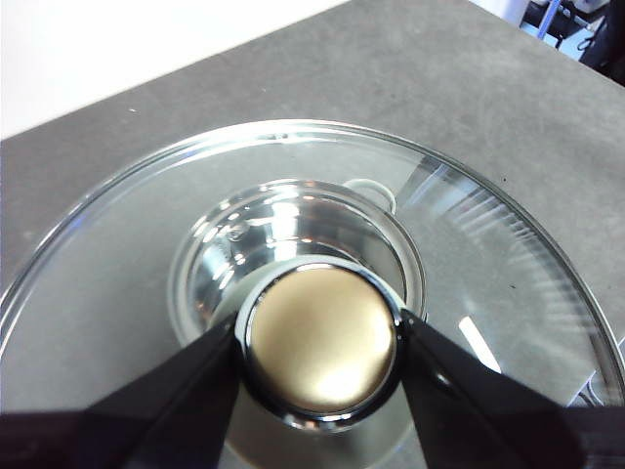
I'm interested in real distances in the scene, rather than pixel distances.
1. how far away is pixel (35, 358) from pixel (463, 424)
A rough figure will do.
about 21 in
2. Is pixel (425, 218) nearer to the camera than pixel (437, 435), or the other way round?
pixel (437, 435)
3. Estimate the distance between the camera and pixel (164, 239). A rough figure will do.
about 23 in
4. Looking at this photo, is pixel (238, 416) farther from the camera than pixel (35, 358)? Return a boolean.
false
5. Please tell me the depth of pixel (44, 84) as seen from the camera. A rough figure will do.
about 26 in
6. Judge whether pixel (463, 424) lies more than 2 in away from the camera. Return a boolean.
true
